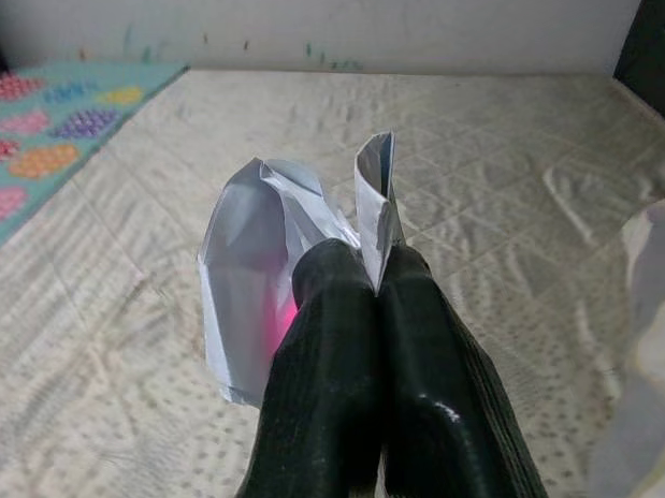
Work out how far the crumpled white wrapper at column 255, row 279 is from the camera's viewpoint.
1. 9.4 inches
2. 4.4 inches
Answer: 2
Work out how far the spot at pixel column 319, row 50 is from the camera's viewpoint.
1. 47.5 inches
2. 74.1 inches
3. 115.8 inches
4. 30.4 inches
Answer: 1
Work out how far the spot at pixel column 250, row 105 is from the camera's viewpoint.
1. 72.5 inches
2. 40.8 inches
3. 128.8 inches
Answer: 2
